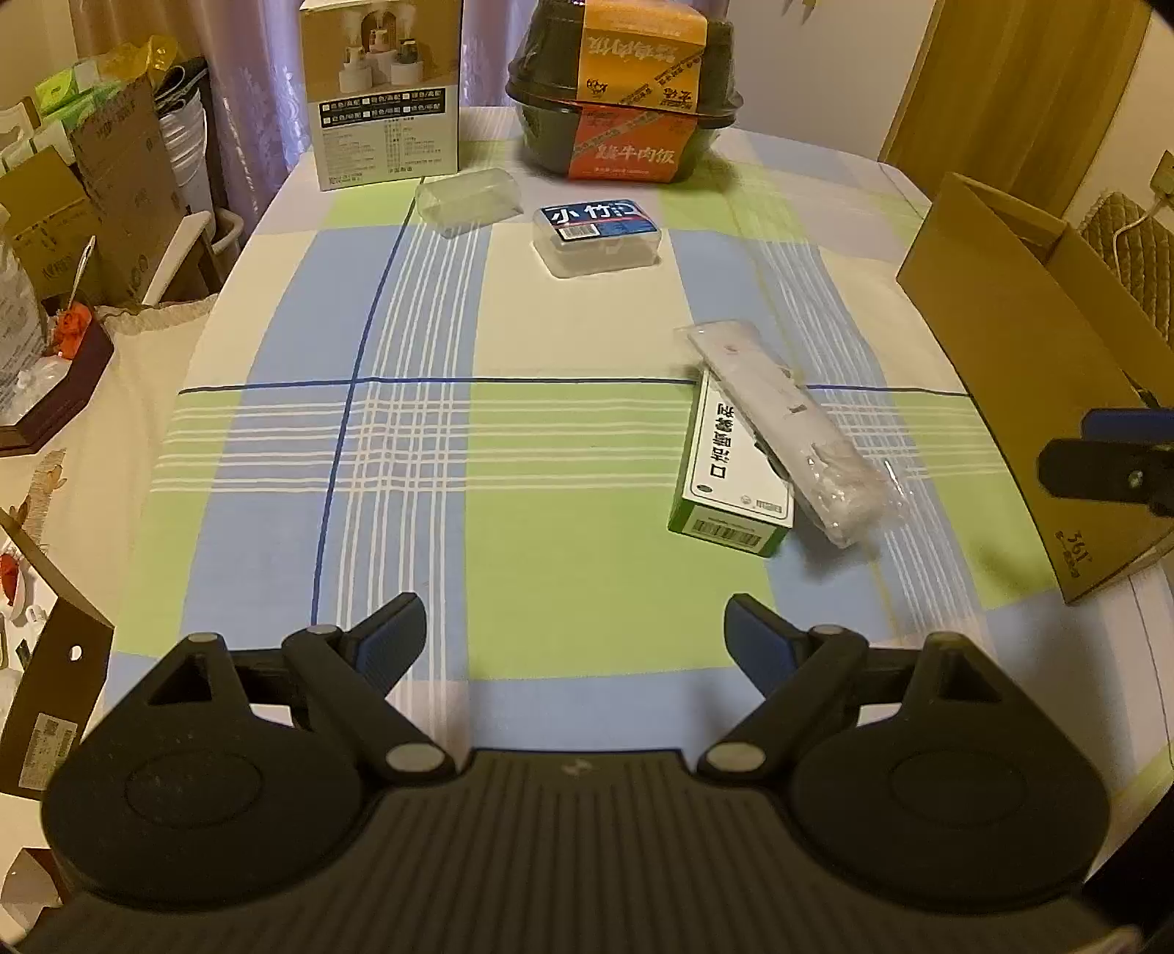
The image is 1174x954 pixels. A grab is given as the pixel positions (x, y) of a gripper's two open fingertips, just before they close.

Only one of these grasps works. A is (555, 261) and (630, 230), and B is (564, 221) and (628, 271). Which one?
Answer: B

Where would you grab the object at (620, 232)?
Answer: [[525, 230], [577, 276]]

